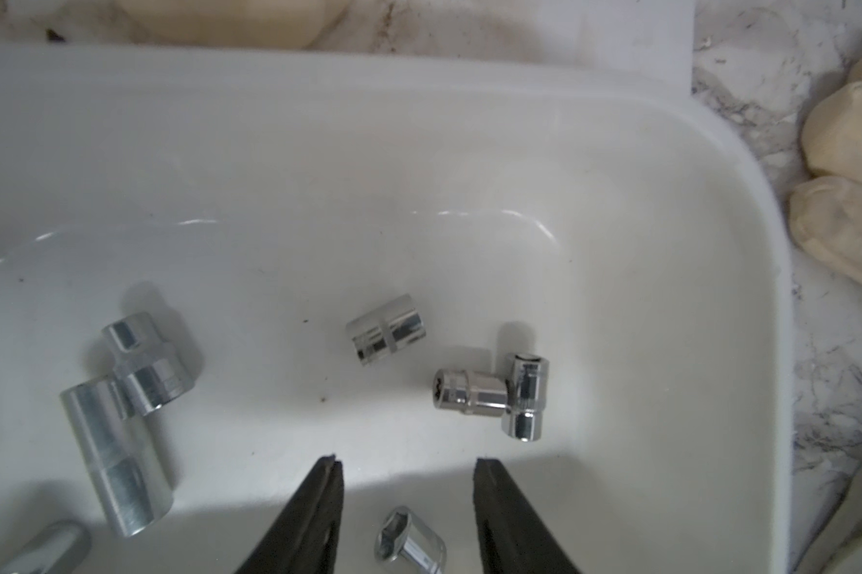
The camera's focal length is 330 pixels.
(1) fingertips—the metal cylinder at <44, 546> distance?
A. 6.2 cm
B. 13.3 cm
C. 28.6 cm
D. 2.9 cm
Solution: B. 13.3 cm
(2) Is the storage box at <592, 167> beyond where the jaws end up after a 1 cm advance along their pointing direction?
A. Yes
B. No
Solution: A. Yes
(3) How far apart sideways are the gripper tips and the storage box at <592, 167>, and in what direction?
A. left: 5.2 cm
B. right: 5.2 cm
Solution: B. right: 5.2 cm
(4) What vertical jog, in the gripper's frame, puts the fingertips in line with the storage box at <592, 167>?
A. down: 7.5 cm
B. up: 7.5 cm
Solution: B. up: 7.5 cm
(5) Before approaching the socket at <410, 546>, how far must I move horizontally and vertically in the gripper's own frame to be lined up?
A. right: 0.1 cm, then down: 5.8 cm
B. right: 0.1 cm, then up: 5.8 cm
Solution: A. right: 0.1 cm, then down: 5.8 cm
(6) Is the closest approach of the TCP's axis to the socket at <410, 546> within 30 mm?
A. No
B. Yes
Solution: A. No
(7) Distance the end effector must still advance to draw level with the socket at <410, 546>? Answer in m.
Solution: 0.011 m
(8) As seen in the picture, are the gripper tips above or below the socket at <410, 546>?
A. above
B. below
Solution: A. above
